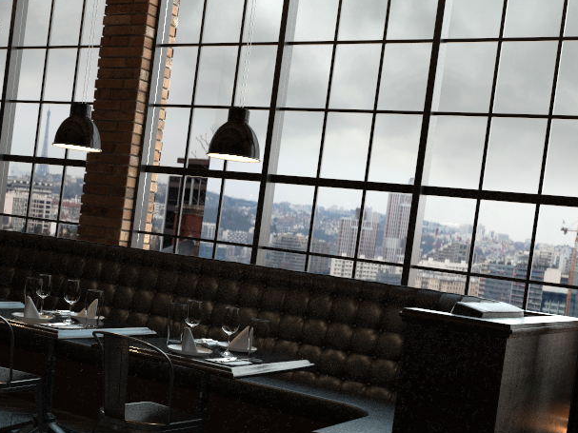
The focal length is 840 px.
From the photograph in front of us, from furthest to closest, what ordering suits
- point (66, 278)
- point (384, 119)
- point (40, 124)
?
1. point (40, 124)
2. point (66, 278)
3. point (384, 119)

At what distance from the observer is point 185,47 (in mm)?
7053

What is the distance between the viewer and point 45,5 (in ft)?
25.8

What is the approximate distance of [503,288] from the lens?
5626mm

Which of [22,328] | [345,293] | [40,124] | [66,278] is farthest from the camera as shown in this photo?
[40,124]

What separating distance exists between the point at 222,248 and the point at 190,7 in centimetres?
204

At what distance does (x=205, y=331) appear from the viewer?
19.4 feet

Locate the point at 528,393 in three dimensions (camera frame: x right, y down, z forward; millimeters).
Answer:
(1103, 816, 3898)

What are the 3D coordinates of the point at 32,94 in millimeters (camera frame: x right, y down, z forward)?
(-2384, -1133, 7841)

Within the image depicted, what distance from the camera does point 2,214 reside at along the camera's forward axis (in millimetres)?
7883

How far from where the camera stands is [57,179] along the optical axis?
24.9ft

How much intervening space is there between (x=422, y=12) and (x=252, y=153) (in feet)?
7.66

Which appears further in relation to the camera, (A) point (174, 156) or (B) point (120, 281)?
(A) point (174, 156)

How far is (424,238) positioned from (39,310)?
104 inches

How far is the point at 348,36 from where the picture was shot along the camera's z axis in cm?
635

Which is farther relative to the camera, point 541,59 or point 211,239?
point 211,239

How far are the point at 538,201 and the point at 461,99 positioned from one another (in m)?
0.89

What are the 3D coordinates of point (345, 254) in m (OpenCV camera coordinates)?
(0.41, 0.28, 6.19)

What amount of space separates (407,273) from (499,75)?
146cm

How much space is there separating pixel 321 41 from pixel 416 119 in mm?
996

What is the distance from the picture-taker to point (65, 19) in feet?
25.3

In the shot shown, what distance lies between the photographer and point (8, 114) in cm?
794

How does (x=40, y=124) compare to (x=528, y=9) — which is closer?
(x=528, y=9)
